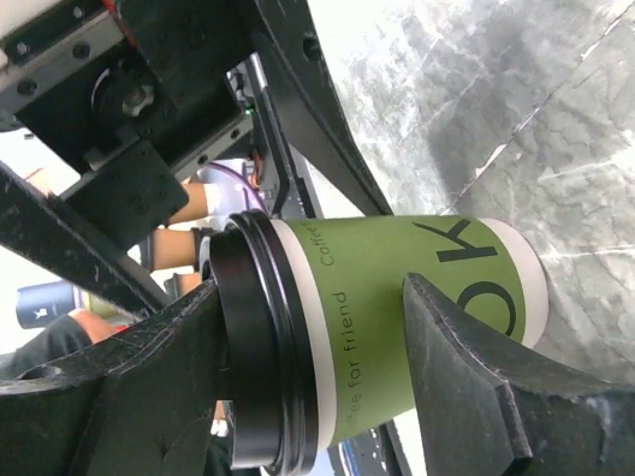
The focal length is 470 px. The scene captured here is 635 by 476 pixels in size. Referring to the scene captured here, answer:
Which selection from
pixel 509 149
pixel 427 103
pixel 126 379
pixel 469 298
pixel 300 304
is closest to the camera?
pixel 126 379

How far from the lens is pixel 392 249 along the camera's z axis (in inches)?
6.13

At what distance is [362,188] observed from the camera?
0.193 meters

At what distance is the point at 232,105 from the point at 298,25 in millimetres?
63

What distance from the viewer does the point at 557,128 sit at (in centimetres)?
16.2

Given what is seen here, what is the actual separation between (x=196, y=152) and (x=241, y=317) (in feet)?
0.367

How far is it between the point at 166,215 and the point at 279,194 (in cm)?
24.8

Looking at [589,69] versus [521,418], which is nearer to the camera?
[521,418]

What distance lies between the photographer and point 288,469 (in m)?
0.142

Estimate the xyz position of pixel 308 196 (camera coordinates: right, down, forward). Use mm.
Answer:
(-8, -37, 420)

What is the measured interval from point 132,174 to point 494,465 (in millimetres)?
172

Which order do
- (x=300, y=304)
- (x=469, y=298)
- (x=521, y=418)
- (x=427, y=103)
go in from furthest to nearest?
(x=427, y=103)
(x=469, y=298)
(x=300, y=304)
(x=521, y=418)

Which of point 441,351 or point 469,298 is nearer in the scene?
point 441,351

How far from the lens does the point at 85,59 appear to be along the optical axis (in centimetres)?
15.3

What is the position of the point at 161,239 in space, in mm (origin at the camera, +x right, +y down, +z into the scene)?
(-273, 3, 841)

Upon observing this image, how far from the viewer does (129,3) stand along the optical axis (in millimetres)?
146

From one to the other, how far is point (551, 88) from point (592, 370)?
101 millimetres

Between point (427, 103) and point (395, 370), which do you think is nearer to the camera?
point (395, 370)

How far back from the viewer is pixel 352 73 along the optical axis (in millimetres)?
302

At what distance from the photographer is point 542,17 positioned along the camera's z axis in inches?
6.34

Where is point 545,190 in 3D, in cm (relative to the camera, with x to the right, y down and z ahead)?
(8.5, -1.8, 17.2)

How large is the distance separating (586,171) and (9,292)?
2.938m

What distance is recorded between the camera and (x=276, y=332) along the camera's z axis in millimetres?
132
